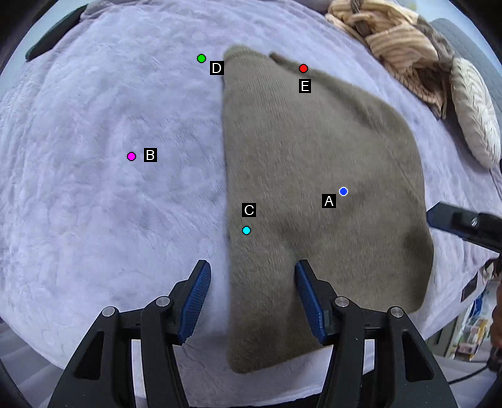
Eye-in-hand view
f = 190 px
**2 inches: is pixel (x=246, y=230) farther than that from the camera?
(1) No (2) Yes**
2

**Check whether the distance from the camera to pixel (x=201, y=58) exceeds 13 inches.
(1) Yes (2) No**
2

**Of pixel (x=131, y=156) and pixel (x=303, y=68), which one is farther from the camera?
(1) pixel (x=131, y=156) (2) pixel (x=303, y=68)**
2

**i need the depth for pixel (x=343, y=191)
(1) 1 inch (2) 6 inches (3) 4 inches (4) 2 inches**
2

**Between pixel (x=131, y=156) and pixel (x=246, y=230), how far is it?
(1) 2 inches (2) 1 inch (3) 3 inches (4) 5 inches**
4

